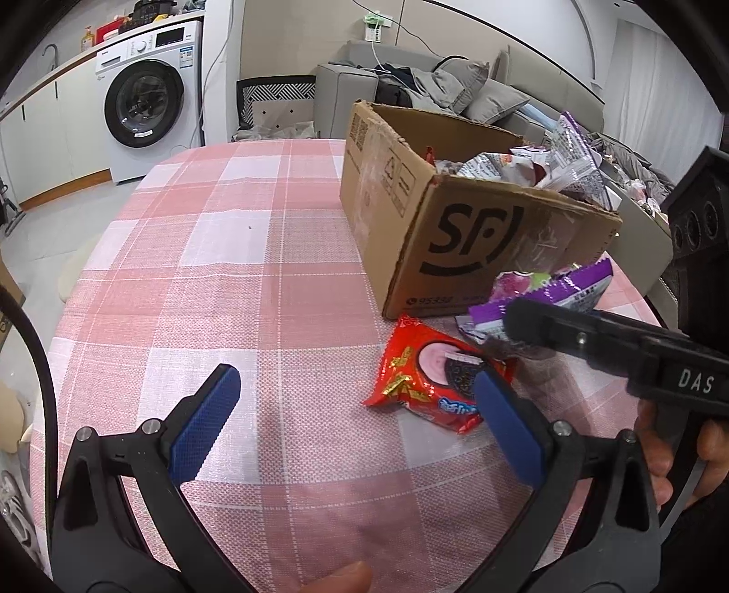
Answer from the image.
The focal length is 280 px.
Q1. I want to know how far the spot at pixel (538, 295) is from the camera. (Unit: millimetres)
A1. 120 millimetres

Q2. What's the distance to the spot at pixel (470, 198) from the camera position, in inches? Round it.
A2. 5 inches

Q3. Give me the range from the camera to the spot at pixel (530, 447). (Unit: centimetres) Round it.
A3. 6 centimetres

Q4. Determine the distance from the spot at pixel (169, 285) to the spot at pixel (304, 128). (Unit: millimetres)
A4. 2320 millimetres

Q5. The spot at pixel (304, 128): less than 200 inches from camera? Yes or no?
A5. yes

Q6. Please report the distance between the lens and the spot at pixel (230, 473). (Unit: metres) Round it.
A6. 0.12 metres

